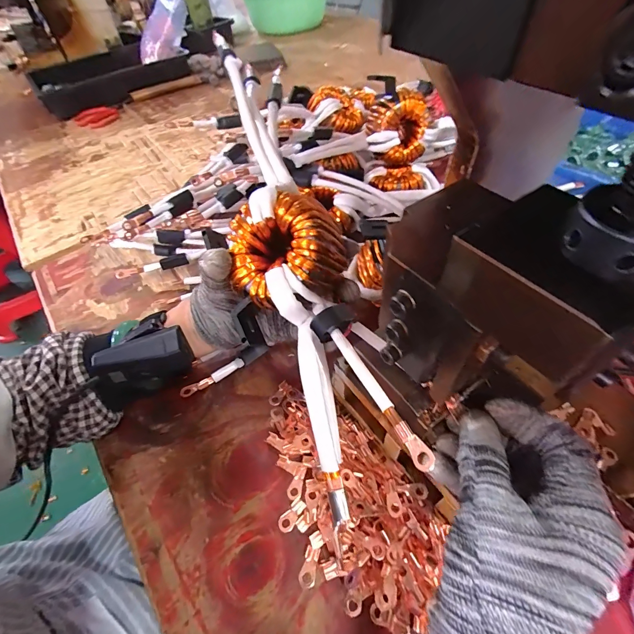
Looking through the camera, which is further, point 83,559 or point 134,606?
point 83,559

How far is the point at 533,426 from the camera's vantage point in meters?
0.177

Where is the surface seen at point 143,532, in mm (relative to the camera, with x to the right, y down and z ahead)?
(-135, 168, 267)

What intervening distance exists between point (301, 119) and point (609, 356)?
1.561 ft

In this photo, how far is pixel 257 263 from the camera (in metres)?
0.237

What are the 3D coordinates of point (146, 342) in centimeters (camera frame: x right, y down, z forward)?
(-13.6, 2.1, 27.4)

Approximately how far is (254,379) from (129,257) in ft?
0.912

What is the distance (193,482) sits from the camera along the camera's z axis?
0.941 feet

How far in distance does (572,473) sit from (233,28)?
57.31 inches

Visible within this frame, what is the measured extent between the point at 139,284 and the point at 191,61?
816 millimetres

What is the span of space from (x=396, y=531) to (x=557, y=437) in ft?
0.447

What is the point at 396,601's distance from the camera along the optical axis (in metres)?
0.225

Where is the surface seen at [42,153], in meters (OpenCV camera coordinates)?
(-0.573, -0.342, 0.717)

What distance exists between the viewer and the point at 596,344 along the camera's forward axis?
0.320 feet

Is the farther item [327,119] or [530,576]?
[327,119]

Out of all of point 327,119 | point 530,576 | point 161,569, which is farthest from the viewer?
point 327,119

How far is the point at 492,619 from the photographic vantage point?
12.8 cm

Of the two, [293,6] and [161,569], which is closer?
[161,569]

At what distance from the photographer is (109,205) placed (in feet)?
1.836

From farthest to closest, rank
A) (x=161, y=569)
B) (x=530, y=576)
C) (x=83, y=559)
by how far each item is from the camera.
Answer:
(x=83, y=559) > (x=161, y=569) > (x=530, y=576)

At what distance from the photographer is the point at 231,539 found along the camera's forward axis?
26.0 cm

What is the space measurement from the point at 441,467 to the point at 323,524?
124 millimetres

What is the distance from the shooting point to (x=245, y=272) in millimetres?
236
